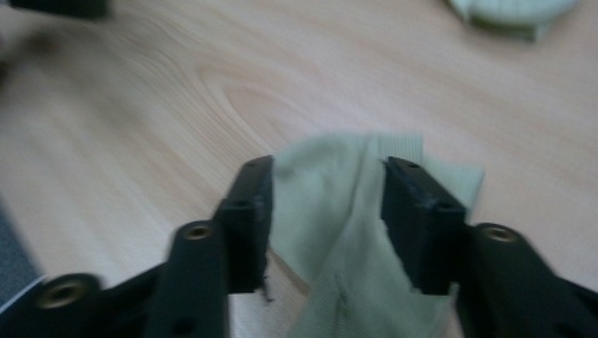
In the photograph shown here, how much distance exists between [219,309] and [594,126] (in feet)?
0.62

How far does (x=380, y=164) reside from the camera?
141 millimetres

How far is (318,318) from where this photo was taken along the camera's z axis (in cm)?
11.8

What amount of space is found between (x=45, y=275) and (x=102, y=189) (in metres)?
0.04

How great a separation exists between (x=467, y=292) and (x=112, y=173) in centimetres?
16.8

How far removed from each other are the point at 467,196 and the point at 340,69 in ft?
0.32

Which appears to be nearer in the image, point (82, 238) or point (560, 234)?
point (560, 234)

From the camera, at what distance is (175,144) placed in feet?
0.55

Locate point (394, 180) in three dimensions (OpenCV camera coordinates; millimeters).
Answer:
(28, 4, 90)

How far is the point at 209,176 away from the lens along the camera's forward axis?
0.509 ft

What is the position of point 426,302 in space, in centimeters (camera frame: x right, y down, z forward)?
(4.1, 4.3, 9.9)

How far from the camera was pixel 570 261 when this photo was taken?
119 millimetres

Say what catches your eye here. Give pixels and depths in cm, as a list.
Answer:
- pale green sock (353, 233): 12.9 cm

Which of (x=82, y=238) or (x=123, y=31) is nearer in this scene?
(x=82, y=238)

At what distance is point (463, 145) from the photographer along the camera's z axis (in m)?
0.15

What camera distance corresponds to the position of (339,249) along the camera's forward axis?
0.425ft

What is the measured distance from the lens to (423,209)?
7.2 centimetres

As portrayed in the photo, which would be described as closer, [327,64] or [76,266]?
[76,266]
